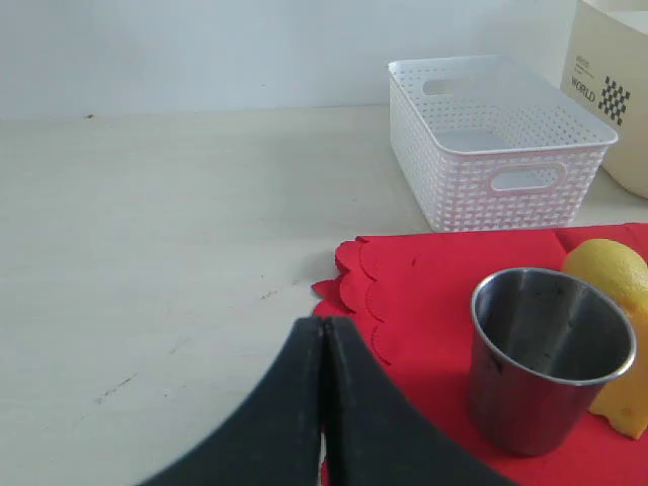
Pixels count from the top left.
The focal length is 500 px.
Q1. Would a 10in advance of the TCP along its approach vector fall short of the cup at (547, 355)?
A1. No.

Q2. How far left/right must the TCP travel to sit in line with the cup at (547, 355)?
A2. Right 13.1cm.

